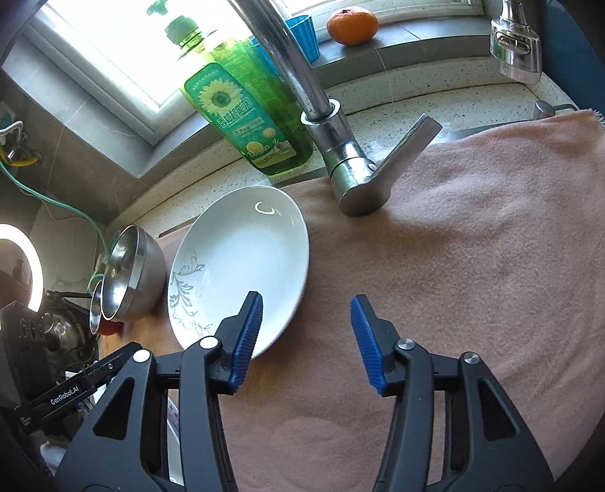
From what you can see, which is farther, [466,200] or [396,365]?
[466,200]

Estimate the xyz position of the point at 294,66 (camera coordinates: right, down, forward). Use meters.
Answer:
(-0.006, -0.118, 0.128)

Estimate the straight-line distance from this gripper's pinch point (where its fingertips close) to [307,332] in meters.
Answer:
0.059

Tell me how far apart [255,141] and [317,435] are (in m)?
0.305

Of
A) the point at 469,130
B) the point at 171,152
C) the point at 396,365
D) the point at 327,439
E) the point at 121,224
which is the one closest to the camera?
the point at 396,365

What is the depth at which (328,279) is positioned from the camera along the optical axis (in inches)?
7.27

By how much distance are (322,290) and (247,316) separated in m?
0.098

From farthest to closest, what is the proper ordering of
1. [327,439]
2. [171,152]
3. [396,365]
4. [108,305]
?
1. [171,152]
2. [108,305]
3. [327,439]
4. [396,365]

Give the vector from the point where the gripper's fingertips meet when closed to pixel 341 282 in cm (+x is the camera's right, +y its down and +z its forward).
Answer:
(2.8, -0.3, 4.9)

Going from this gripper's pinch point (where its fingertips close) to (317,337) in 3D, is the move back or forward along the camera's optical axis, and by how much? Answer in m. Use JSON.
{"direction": "forward", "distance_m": 0.040}

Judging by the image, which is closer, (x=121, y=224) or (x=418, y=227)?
(x=418, y=227)

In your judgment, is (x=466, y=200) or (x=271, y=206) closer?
(x=466, y=200)

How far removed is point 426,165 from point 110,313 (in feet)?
1.413

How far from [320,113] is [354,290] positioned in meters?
0.141

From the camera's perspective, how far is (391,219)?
17.5cm

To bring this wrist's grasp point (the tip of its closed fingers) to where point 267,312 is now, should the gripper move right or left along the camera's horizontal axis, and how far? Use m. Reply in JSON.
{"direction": "left", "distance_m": 0.032}

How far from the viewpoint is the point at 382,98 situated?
0.907 ft

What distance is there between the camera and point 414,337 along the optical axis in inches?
5.43

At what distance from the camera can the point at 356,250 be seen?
182 millimetres

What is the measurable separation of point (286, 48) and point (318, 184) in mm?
136

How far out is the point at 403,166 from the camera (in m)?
0.142

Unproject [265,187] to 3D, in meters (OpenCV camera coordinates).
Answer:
(-0.037, -0.050, 0.220)

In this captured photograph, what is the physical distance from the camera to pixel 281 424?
0.492 ft

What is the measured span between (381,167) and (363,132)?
16.8 cm

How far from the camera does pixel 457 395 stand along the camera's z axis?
0.053m

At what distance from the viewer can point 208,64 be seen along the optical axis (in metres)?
0.161

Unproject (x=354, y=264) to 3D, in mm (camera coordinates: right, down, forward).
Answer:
(40, 20, 179)
